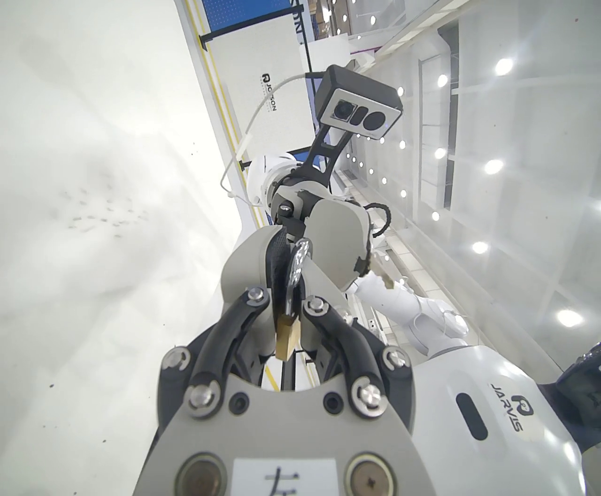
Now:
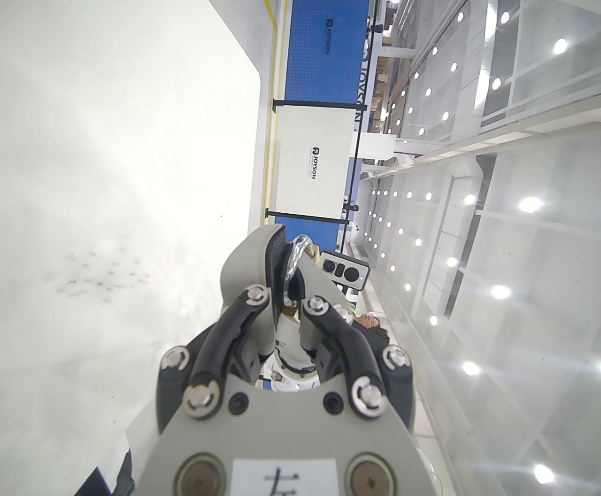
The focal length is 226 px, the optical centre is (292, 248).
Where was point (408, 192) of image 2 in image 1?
hidden
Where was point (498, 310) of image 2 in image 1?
[494, 185]
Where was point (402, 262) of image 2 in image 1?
[392, 171]
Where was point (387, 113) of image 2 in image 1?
[329, 12]
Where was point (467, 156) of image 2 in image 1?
[428, 33]
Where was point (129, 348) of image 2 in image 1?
[159, 280]
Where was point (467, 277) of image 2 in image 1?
[458, 163]
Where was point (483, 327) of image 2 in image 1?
[483, 205]
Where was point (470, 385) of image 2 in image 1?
[482, 262]
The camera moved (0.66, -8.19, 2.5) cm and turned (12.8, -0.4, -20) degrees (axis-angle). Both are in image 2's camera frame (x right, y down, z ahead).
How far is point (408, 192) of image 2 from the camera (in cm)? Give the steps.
Match in image 1: hidden, so can't triangulate
Depth by eye ~ 670.2 cm
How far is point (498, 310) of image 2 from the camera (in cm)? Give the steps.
Match in image 1: (494, 185)
Lens distortion: too large to triangulate
Depth by eye ~ 373.7 cm
